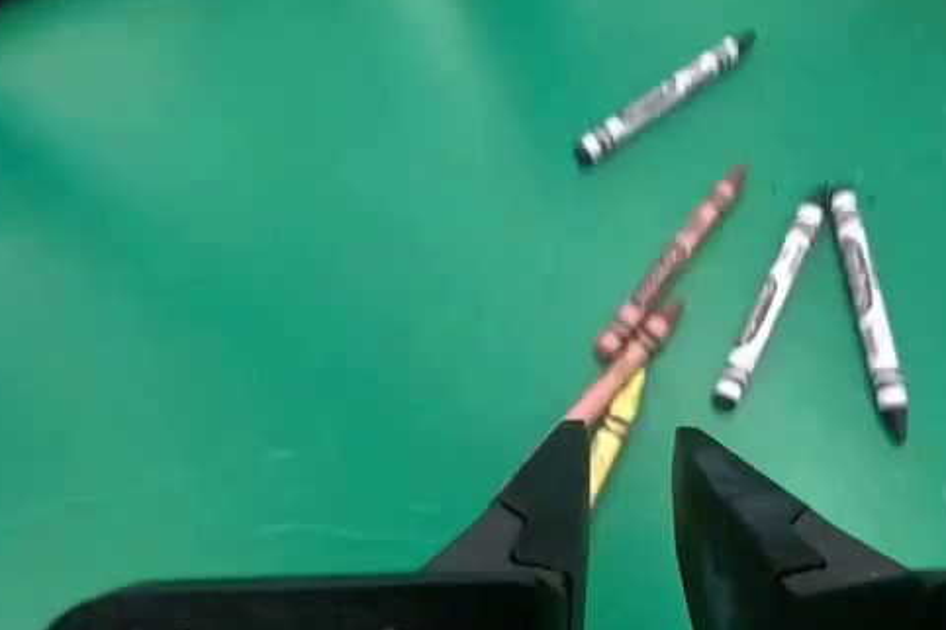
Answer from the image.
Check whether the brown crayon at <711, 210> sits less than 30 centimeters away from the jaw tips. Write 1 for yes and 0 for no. 1
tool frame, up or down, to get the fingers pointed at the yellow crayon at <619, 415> Down
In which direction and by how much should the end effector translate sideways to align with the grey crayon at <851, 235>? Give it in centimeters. 8.7 centimeters right
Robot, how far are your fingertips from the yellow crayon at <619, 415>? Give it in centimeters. Roughly 9.9 centimeters
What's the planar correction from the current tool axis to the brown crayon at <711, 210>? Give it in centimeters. 4.3 centimeters right, 2.1 centimeters up
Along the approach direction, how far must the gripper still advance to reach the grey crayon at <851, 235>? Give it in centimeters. Roughly 12.1 centimeters
